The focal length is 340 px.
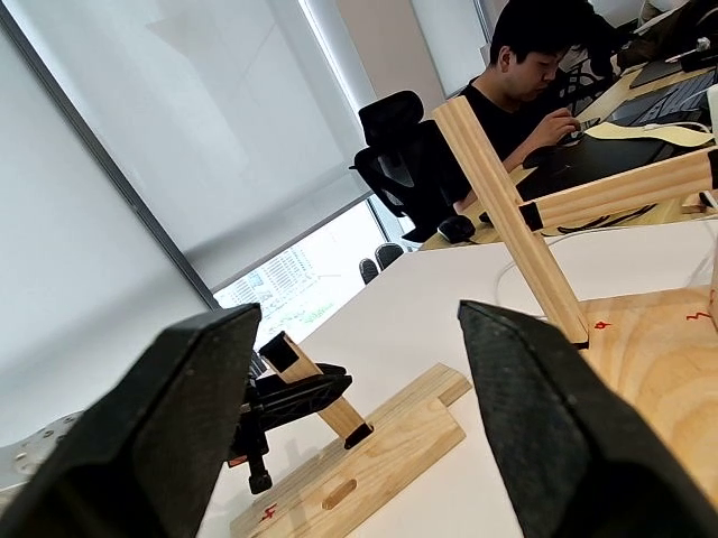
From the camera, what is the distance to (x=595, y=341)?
0.272 m

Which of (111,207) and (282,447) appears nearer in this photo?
(282,447)

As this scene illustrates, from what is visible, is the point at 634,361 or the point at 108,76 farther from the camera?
the point at 108,76

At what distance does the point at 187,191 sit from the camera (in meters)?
1.295

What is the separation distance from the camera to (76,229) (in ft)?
3.613

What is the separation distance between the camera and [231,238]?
1395 mm

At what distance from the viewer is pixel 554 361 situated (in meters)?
0.064

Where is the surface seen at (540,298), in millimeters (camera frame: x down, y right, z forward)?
(7, 145, 272)

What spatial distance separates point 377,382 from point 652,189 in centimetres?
30.0

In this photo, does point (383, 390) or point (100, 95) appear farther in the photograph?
point (100, 95)

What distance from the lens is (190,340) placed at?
6.7 centimetres

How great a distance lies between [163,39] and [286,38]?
0.523 meters

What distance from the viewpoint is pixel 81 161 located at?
110.6 centimetres

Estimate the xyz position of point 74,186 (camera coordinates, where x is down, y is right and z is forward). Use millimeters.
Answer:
(-331, -915, 1096)

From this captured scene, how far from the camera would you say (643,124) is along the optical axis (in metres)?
0.688

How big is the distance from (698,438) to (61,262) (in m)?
1.448

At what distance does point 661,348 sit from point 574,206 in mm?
115

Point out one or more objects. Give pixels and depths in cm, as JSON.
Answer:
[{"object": "short crossbar", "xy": [341, 418], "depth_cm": 30.3}]
